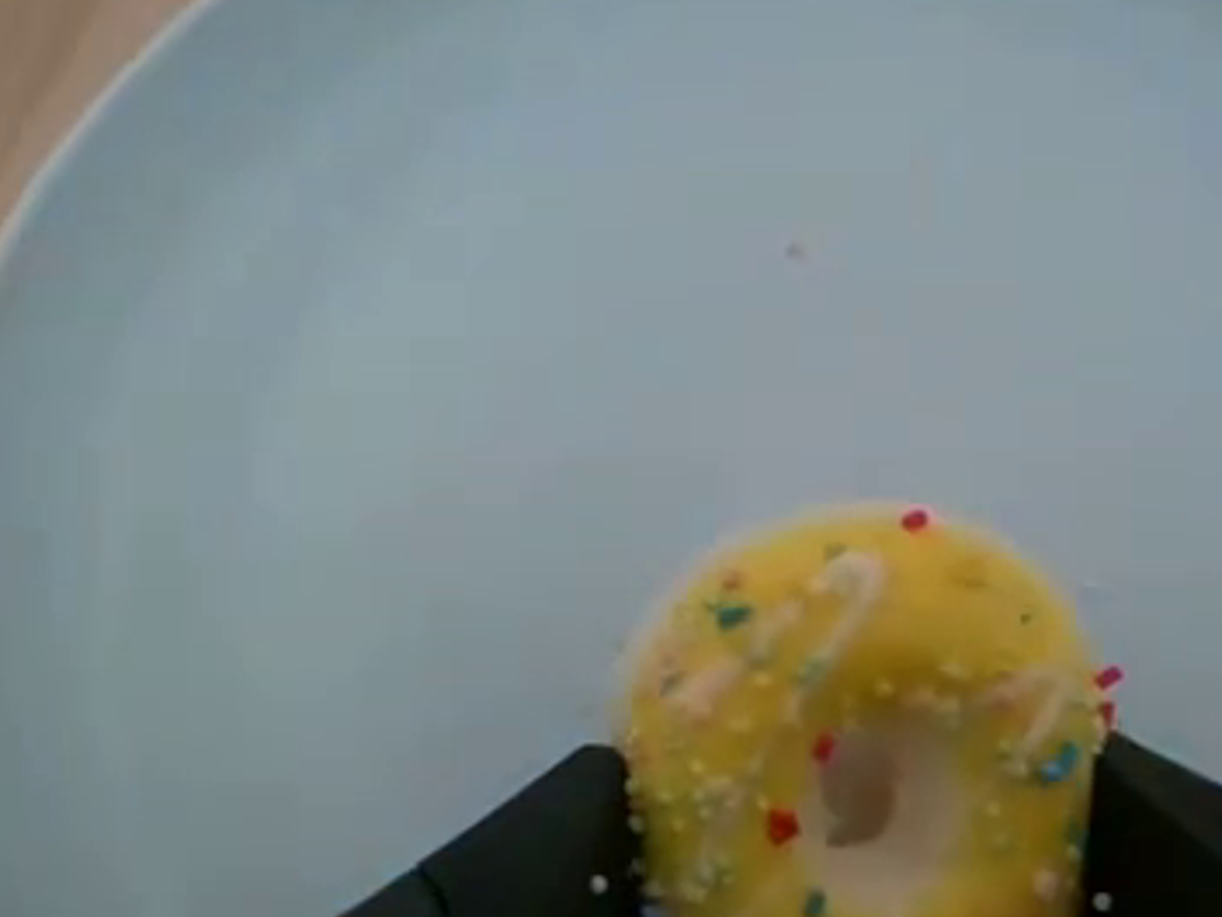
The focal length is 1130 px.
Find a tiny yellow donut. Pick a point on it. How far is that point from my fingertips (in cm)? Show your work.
Where the fingertips would meet: pixel (854, 771), depth: about 10.9 cm
Tiny yellow donut: pixel (862, 710), depth: about 8.8 cm
Forward = object depth - fingertip depth = 8.8 - 10.9 = -2.1 cm
Right of the fingertips: about -0.1 cm
Down from the fingertips: about -0.8 cm
Total distance = sqrt(forward^2 + right^2 + down^2) = sqrt((-2.1)^2 + (-0.1)^2 + (-0.8)^2) = 2.2 cm
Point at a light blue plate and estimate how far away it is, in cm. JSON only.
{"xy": [546, 258], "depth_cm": 13.3}
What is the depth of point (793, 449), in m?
0.125
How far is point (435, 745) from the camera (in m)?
0.114
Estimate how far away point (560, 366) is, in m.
0.129
